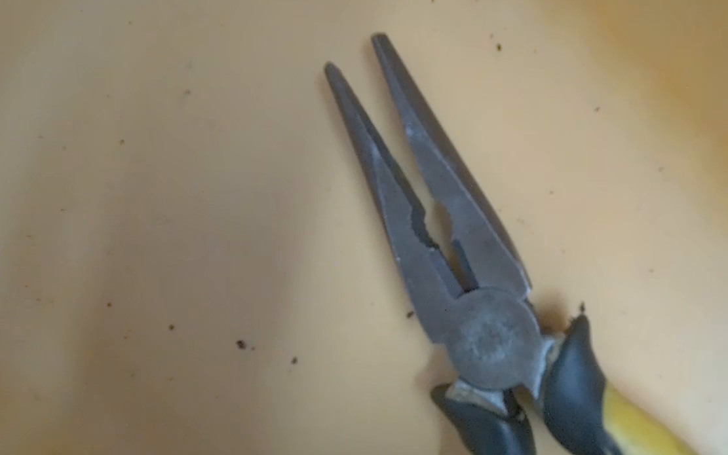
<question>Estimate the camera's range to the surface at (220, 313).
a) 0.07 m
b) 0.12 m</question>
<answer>b)</answer>
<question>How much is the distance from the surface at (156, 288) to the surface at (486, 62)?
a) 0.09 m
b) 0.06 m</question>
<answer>a)</answer>
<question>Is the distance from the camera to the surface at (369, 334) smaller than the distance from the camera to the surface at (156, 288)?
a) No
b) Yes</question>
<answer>b)</answer>
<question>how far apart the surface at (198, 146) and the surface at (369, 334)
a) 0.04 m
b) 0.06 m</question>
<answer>b)</answer>
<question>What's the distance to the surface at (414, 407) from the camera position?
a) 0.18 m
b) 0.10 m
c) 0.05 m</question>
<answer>b)</answer>
